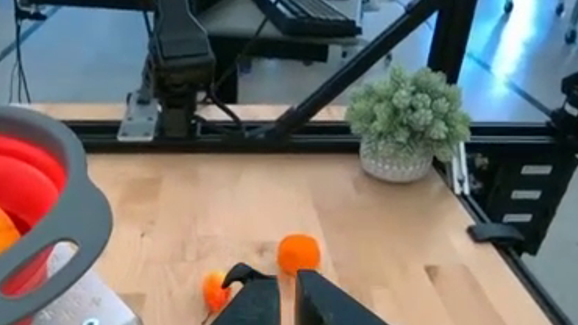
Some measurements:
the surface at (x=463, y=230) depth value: 23.6 inches
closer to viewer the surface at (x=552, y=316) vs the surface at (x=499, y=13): the surface at (x=552, y=316)
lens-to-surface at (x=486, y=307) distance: 19.2 inches
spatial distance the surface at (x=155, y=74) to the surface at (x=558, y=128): 24.0 inches
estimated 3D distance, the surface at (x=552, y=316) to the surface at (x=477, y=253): 3.9 inches
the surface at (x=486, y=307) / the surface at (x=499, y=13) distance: 206.7 inches
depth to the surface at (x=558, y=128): 32.3 inches
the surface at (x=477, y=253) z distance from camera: 22.1 inches
